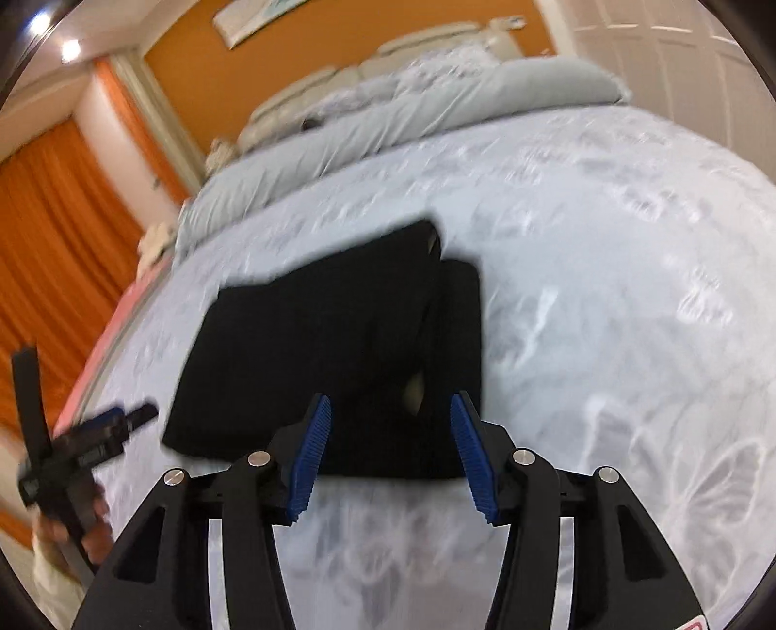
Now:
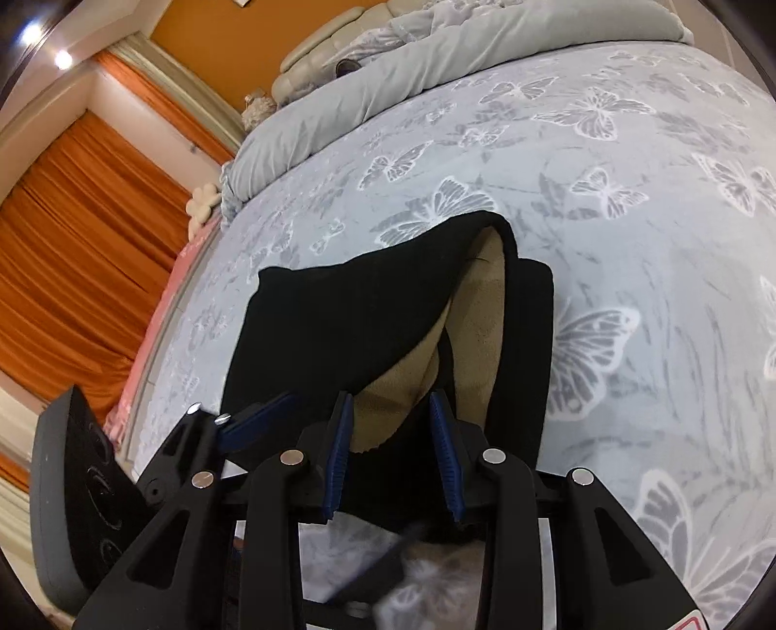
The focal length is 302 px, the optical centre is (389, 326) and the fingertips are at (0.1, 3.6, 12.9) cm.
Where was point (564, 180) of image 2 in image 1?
[493, 214]
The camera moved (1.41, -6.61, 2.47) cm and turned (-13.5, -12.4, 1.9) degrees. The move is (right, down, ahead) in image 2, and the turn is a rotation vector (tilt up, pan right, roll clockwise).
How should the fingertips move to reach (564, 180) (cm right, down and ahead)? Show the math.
Same point in image 1: (493, 214)
Lens distortion: too large to triangulate
Depth ≈ 22.0 cm
Right of the camera ≈ 16.1 cm
Down from the camera ≈ -13.5 cm
Offset = (right, down, depth) − fingertips = (16.1, -13.5, 22.0) − (0.1, 3.6, 12.9) = (16.0, -17.1, 9.1) cm
Is that point where the fingertips would close? no
